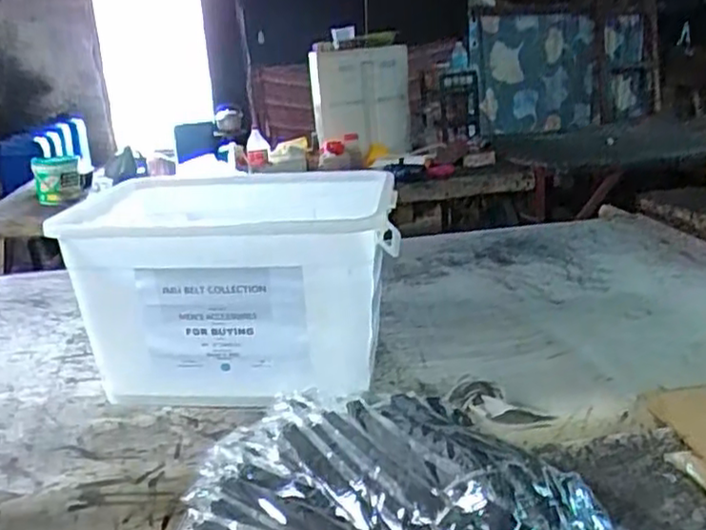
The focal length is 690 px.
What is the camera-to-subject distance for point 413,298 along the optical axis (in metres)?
1.834

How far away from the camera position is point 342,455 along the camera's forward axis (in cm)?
101.2

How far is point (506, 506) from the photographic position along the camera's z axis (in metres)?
0.792

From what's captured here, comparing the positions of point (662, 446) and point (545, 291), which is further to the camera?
point (545, 291)

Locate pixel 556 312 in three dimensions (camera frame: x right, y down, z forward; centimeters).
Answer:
(49.9, 11.6, 168.0)

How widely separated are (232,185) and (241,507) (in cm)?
73.8

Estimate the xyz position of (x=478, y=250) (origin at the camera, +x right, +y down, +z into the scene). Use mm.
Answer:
(406, -48, 2216)

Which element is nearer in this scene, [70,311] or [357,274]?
[357,274]

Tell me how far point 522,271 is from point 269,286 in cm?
105.5

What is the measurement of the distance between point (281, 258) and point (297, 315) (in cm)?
11.4

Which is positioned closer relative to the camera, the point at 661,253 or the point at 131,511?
the point at 131,511

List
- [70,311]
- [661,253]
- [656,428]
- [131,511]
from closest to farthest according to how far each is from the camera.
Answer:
1. [131,511]
2. [656,428]
3. [70,311]
4. [661,253]

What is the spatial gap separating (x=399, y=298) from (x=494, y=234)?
653 millimetres

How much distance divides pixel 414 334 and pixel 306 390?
421 mm

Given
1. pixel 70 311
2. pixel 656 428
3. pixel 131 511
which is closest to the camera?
pixel 131 511

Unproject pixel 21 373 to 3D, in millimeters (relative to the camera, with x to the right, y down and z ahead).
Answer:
(-692, 226, 1432)

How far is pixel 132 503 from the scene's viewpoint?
1.046 meters

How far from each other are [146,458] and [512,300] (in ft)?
3.325

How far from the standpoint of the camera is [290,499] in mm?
975

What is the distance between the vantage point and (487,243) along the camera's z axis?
2.265 meters

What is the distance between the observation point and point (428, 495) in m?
0.868

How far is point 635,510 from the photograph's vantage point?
3.199 feet

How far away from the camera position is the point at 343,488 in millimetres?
969
